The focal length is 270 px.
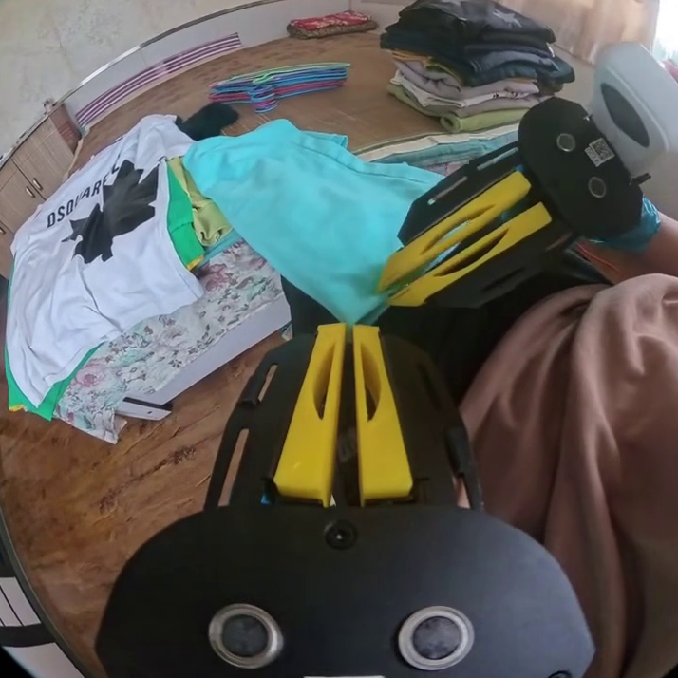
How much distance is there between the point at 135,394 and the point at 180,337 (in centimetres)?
34.7

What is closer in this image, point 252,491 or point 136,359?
point 252,491

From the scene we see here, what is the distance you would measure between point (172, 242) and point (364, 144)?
44.2 centimetres

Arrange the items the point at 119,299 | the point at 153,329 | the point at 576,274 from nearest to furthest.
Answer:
1. the point at 576,274
2. the point at 119,299
3. the point at 153,329

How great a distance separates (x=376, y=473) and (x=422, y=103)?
33.37 inches

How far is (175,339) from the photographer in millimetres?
565

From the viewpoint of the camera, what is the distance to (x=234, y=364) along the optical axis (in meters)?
0.959

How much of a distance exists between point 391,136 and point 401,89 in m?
0.290

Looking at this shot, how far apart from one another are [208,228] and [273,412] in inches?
17.37

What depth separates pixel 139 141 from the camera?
44.3cm

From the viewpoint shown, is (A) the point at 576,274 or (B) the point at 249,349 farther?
(B) the point at 249,349

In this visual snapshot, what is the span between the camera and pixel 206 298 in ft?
1.746

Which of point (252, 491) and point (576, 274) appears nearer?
point (252, 491)

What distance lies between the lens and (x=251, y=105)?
0.648 meters

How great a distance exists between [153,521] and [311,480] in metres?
1.217

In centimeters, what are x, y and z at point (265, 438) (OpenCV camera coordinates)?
(-2.1, 2.9, 7.4)

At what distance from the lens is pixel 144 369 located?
0.575m

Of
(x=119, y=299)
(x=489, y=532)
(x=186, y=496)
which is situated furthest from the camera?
(x=186, y=496)

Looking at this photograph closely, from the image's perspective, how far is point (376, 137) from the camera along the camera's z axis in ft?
1.669

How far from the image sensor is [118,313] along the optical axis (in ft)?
1.313

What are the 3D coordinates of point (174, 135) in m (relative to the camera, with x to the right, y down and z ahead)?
(-0.447, -0.529, 0.506)

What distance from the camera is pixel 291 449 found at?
0.071 metres

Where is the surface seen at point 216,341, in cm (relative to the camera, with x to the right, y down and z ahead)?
(-33.3, 0.9, 68.6)
